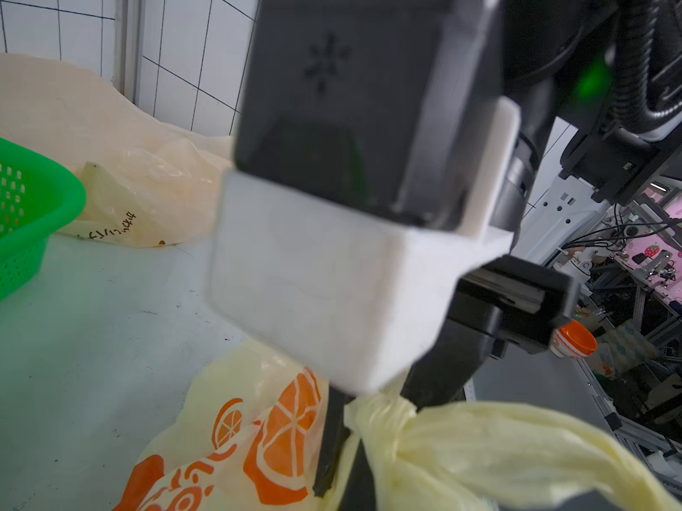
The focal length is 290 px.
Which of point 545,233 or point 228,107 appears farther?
point 228,107

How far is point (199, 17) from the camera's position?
1.959ft

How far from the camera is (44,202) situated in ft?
1.068

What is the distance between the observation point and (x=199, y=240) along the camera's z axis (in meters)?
0.465

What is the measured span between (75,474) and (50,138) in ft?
1.344

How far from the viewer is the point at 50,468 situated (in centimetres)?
23.9

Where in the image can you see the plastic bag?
(236, 442)

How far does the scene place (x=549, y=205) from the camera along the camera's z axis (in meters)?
0.349

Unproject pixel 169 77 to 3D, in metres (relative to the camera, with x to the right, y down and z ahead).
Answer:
(-0.355, -0.353, 0.660)

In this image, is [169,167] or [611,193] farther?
[169,167]

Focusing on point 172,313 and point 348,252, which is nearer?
point 348,252

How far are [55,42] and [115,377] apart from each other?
54.0 cm

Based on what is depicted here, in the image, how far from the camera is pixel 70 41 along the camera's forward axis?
1.780ft

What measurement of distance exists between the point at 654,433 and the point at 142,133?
47.94 inches

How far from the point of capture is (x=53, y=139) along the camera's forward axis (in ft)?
1.457

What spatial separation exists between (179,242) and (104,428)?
234 millimetres

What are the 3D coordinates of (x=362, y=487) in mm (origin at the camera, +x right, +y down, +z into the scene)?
(6, 58, 76)

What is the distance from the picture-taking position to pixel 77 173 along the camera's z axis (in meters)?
0.368
